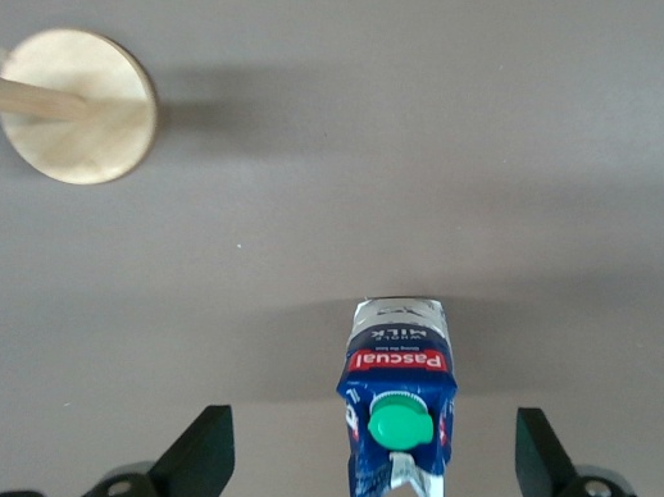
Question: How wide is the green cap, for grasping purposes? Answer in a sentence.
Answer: I'd put it at 0.034 m.

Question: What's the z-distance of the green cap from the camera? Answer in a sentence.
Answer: I'd estimate 0.265 m.

